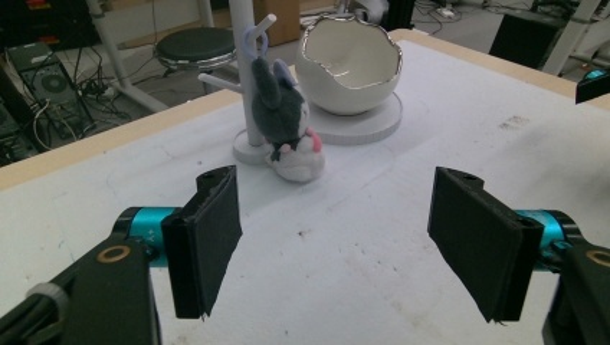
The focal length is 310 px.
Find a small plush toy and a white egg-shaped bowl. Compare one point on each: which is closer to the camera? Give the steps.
Small plush toy: pixel (281, 108), depth ≈ 28.6 cm
White egg-shaped bowl: pixel (348, 65), depth ≈ 44.5 cm
Depths: 28.6 < 44.5
Closer to the camera: small plush toy
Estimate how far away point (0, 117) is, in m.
1.15
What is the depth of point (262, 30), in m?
0.26
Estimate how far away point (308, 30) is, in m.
0.39
